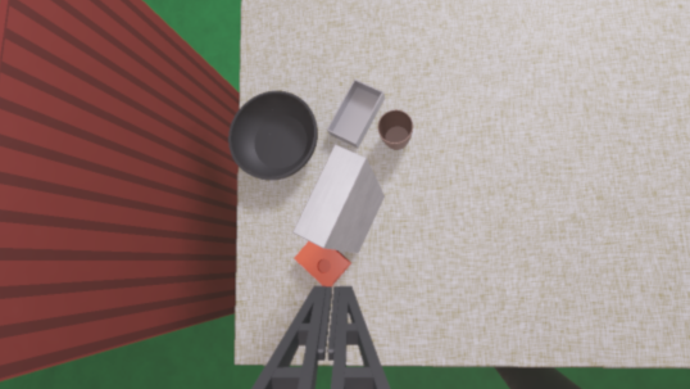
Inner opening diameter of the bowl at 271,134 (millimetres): 124
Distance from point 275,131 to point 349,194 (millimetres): 284
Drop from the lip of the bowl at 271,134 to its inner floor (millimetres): 34
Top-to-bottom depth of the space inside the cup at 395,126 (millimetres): 48
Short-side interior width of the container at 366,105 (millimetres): 45
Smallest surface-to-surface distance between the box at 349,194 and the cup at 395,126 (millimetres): 61
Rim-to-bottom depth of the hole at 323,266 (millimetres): 9
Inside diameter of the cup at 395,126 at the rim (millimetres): 45
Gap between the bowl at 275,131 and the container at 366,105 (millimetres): 12
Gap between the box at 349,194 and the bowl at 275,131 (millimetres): 81
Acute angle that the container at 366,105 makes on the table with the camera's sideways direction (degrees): 61
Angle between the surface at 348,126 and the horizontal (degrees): 0
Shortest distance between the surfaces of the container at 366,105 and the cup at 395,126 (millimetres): 22
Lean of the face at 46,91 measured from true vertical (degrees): 0
